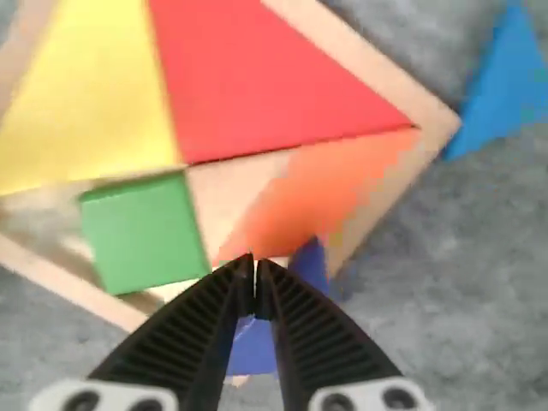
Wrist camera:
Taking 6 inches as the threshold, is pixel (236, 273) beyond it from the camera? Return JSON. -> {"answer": false}
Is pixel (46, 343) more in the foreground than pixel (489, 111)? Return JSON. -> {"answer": false}
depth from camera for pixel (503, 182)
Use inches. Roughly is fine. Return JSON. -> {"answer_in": 5}
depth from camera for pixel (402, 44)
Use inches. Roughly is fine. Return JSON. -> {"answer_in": 5}
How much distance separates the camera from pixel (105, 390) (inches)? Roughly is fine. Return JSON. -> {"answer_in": 3}
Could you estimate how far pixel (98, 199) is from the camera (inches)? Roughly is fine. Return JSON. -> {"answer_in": 5}
